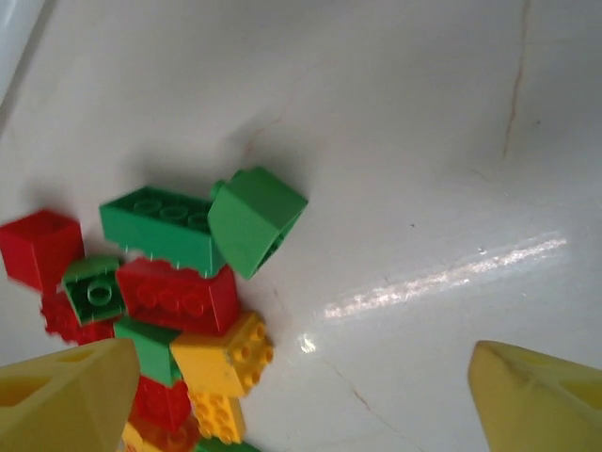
delta to the green sloped brick at pixel (256, 218) (gripper frame) (centimeters; positive means right and down and forward): [-1.8, -1.1, 5.8]
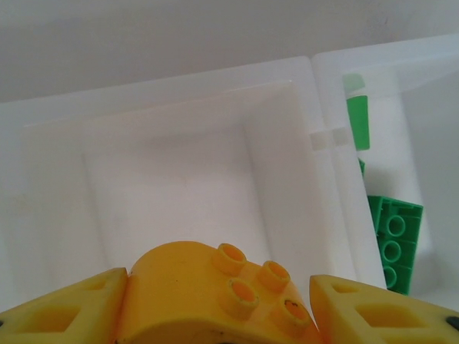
delta to the glossy orange-yellow brick at pixel (187, 283) (gripper frame) (centimeters; positive means right and down and forward): [-0.9, -1.7, -1.6]
